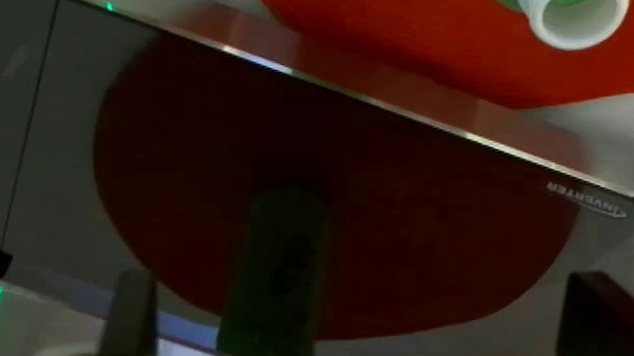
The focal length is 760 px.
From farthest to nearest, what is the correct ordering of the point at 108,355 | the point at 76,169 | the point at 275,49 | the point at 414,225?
the point at 275,49 > the point at 414,225 > the point at 76,169 > the point at 108,355

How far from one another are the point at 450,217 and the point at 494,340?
76 mm

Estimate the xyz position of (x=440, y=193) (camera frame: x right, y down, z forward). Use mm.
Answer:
(67, 9, 434)

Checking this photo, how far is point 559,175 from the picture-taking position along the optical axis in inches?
18.80

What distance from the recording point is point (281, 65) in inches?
17.76

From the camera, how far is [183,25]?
0.439 meters

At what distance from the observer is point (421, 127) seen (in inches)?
18.30

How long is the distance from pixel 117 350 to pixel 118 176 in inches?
9.86

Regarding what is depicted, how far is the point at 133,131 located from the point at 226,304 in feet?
0.369

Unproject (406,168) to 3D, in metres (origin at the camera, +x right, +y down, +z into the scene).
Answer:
(0.049, -0.005, 0.437)

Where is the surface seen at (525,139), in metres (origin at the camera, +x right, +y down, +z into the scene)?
(0.127, -0.023, 0.490)

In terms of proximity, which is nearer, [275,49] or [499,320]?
[499,320]

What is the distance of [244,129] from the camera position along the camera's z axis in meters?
0.415

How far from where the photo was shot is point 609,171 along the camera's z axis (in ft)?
1.631

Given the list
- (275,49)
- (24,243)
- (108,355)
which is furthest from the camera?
(275,49)

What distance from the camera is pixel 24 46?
0.399 metres

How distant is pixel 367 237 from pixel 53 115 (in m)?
0.172

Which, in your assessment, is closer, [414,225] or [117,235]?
[117,235]

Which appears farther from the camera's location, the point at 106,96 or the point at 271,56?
the point at 271,56

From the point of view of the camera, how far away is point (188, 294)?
12.88 inches

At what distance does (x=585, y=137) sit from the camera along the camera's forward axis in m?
0.535

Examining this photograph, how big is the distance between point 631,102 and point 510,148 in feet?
0.306

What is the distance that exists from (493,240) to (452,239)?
0.99 inches
